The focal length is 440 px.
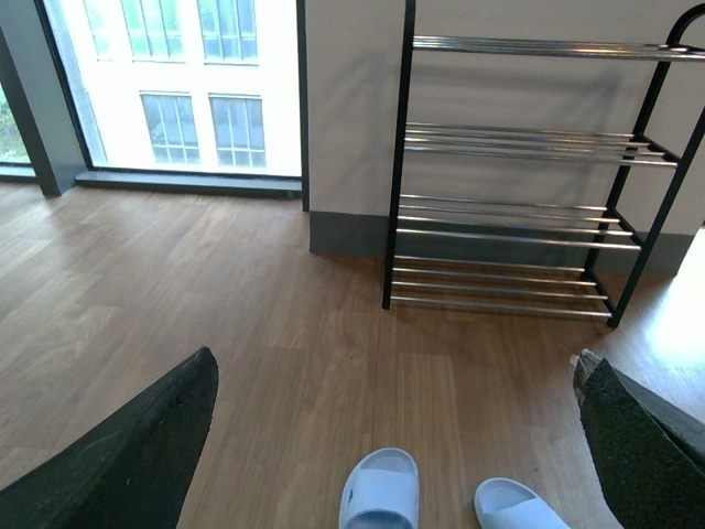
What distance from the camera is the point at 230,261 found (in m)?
1.09

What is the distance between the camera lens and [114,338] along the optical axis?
85.3 cm

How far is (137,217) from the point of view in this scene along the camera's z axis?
130.0 centimetres

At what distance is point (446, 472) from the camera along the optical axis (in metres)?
0.63

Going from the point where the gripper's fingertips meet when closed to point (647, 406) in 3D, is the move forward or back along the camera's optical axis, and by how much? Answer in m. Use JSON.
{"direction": "back", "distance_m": 0.024}

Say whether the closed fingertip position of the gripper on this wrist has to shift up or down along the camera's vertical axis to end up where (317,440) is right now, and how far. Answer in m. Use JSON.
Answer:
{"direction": "down", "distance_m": 0.240}

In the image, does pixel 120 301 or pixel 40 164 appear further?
pixel 40 164

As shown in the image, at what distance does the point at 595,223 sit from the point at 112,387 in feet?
3.42

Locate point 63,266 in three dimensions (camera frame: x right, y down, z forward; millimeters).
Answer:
(-706, -8, 1069)

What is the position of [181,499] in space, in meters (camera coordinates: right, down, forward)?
(-0.033, 0.044, 0.084)

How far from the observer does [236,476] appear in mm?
623

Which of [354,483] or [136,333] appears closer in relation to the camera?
[354,483]

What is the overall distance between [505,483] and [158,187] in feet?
4.45

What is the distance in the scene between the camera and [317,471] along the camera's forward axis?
63.1 centimetres

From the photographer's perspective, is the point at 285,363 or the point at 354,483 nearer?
the point at 354,483

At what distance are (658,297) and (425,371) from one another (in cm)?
59.2

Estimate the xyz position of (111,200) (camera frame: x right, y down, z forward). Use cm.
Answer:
(-76.9, -22.3, 140.3)

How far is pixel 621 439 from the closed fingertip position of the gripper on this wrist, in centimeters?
4.8

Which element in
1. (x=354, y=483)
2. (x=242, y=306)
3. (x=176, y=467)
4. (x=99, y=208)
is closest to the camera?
(x=176, y=467)

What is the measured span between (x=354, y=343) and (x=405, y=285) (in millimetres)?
212

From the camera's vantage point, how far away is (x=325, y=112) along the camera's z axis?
922mm

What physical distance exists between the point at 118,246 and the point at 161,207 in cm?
23.7

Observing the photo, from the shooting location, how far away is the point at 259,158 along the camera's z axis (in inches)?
66.84

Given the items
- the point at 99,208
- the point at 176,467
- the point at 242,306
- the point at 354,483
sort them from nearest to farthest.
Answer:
the point at 176,467 → the point at 354,483 → the point at 242,306 → the point at 99,208

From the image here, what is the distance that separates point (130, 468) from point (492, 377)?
0.78 m

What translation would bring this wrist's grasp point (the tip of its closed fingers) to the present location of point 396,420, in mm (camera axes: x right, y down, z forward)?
(63, 221, 602)

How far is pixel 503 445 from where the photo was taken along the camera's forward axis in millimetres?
667
